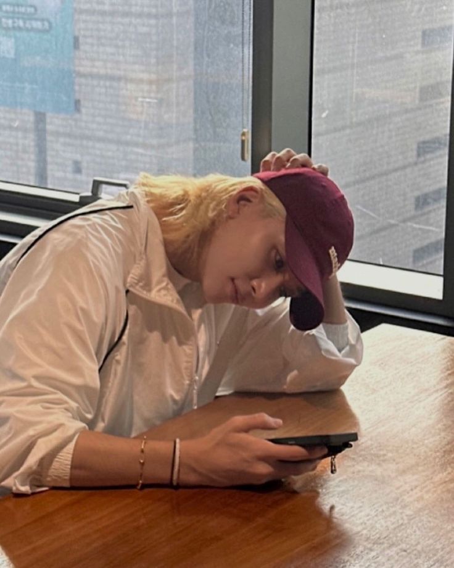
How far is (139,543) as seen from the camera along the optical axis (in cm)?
126

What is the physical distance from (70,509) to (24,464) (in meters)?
0.08

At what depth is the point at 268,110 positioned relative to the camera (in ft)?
8.95

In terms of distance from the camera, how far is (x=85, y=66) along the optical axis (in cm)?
316

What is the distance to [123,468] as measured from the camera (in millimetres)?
1397

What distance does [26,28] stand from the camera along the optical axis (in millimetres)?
3293

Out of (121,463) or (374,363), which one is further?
(374,363)

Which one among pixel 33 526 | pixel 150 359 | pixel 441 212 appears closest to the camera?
pixel 33 526

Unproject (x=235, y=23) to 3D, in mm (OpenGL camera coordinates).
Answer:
(22, 678, -2758)

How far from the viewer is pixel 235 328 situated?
1924mm

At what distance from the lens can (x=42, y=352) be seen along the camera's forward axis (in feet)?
4.60

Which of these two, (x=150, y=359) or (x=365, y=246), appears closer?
(x=150, y=359)

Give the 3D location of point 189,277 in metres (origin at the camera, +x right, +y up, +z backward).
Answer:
(-0.06, 0.01, -1.70)

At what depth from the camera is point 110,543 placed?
1253 millimetres

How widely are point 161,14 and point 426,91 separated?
2.59 feet

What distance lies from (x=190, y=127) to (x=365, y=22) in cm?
59

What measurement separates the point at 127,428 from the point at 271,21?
1350mm

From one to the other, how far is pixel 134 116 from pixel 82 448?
1.82m

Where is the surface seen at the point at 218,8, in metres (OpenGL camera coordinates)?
(-0.02, 0.72, -2.79)

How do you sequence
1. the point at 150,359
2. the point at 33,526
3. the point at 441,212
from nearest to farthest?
1. the point at 33,526
2. the point at 150,359
3. the point at 441,212

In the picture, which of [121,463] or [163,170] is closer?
[121,463]

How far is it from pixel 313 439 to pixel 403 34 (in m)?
1.45

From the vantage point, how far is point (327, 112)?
2744mm
